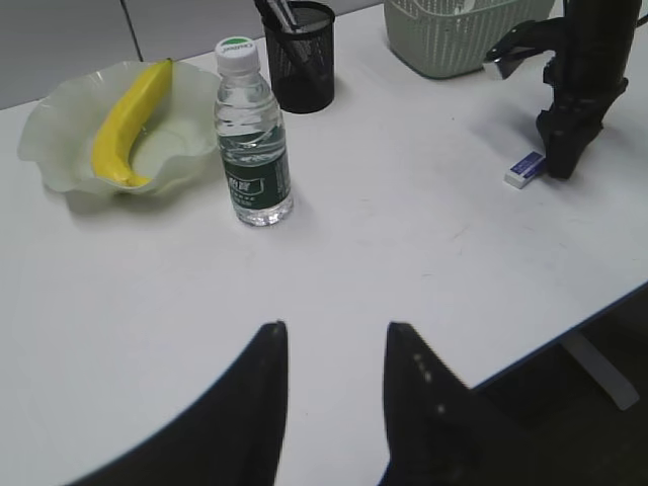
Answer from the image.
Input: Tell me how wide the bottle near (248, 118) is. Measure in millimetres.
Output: 54 millimetres.
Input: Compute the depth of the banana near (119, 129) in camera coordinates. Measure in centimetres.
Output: 53.0 centimetres.
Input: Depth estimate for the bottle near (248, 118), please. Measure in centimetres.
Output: 39.8 centimetres.
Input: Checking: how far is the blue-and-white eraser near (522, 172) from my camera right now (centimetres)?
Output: 50.5 centimetres.
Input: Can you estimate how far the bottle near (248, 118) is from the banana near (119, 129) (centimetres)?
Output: 20.4 centimetres.
